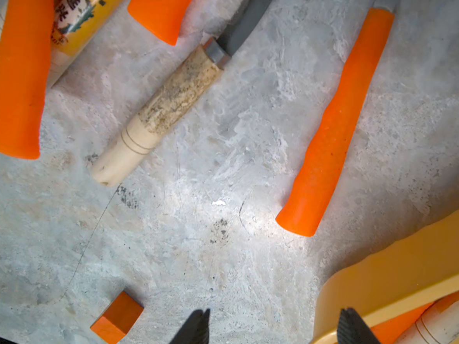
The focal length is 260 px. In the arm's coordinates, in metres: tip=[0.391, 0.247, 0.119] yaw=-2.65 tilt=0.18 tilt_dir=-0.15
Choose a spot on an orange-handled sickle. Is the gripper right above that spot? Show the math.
Orange-handled sickle: at (25, 48)
Going straight down, the gripper lands at: (290, 198)
Gap right in the image ≈ -0.153 m
Gap up in the image ≈ 0.092 m
Image right, in the arm's axes = (cos(yaw), sin(yaw)) = (cos(-2.65), sin(-2.65)) = (-0.882, -0.472)
Image up, in the arm's axes = (-sin(yaw), cos(yaw)) = (0.472, -0.882)
Move = gap right × image right + gap up × image up = -0.153 × (-0.882, -0.472) + 0.092 × (0.472, -0.882) = (0.178, -0.009) m
Target = tip + move = (0.391, 0.247) + (0.178, -0.009) = (0.569, 0.238) m
Length of the move = √(0.178² + (-0.009)²) = 0.178 m
Lined up (within 0.02 m)? 0.178 ≥ 0.02, so no
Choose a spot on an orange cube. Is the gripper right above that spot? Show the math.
Orange cube: at (112, 325)
Going straight down, the gripper lands at: (290, 198)
Gap right in the image ≈ -0.165 m
Gap up in the image ≈ -0.133 m
Image right, in the arm's axes = (cos(yaw), sin(yaw)) = (cos(-2.65), sin(-2.65)) = (-0.882, -0.472)
Image up, in the arm's axes = (-sin(yaw), cos(yaw)) = (0.472, -0.882)
Move = gap right × image right + gap up × image up = -0.165 × (-0.882, -0.472) + (-0.133) × (0.472, -0.882) = (0.083, 0.195) m
Target = tip + move = (0.391, 0.247) + (0.083, 0.195) = (0.474, 0.442) m
Length of the move = √(0.083² + 0.195²) = 0.212 m
Lined up (within 0.02 m)? 0.212 ≥ 0.02, so no
